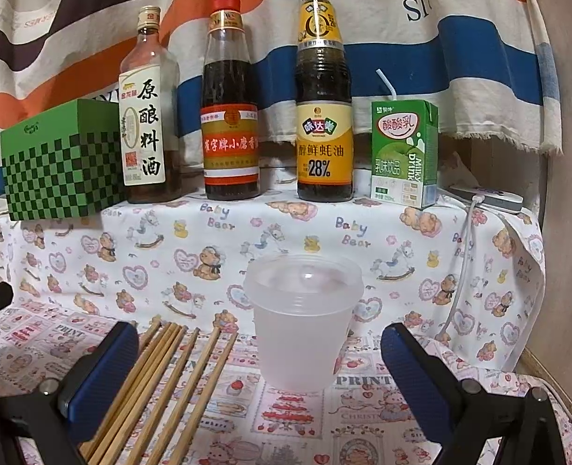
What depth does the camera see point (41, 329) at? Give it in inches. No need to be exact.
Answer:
10 in
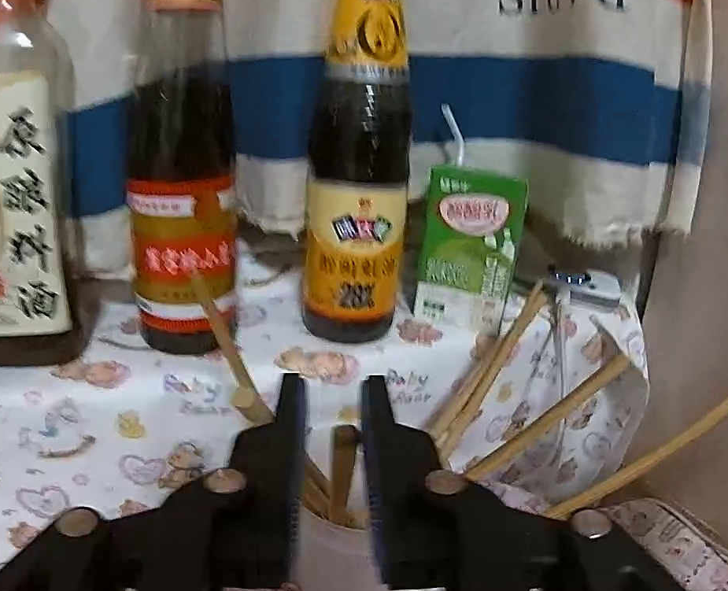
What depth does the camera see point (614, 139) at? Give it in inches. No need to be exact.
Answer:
10 in
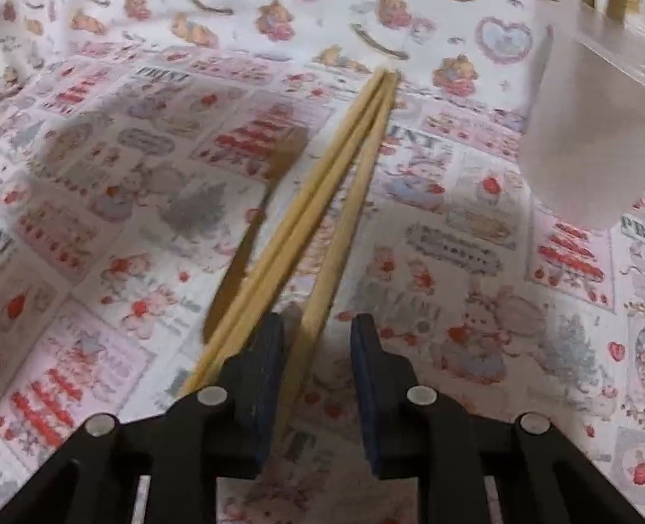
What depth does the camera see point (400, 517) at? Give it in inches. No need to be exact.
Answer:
4 in
